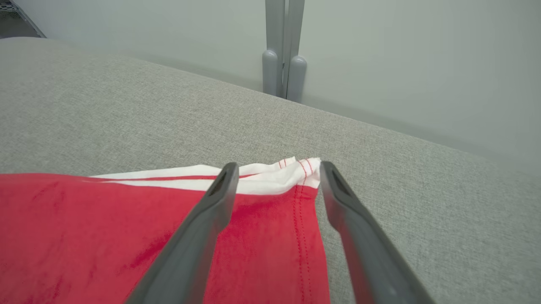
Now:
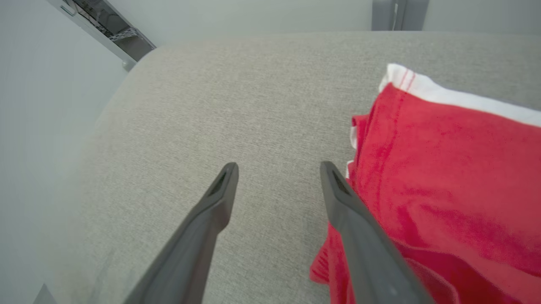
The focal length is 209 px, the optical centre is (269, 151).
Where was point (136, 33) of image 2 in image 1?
[17, 11]
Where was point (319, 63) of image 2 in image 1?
[148, 103]
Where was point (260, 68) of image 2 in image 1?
[88, 92]
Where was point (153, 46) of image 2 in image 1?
[40, 34]
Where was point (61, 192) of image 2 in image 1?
out of view
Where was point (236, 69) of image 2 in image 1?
[63, 88]
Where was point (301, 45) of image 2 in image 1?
[144, 79]
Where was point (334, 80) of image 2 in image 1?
[151, 124]
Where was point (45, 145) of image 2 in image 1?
out of view
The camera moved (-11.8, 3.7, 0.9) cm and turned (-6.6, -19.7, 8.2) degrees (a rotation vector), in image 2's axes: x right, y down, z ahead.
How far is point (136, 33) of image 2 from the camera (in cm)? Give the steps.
Match in image 1: (17, 11)
Lens distortion: too large to triangulate
Depth: about 88.9 cm
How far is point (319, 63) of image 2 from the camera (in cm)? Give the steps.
Match in image 1: (148, 103)
Lens distortion: small
With the camera's turn undone = (148, 103) rotated by (6.6, 19.7, -8.2) degrees = (222, 96)
Parallax in x = 222 - 319 = -97 px
Pixels from centre = 222 - 269 = -47 px
Depth = (focal length * move right - pixels from centre * move ahead) / parallax = (209 * (-11.8) - (-47) * 0.9) / (-97) = (-2466.2 - (-42.3)) / (-97) = -2423.9 / (-97) = 25.0 cm
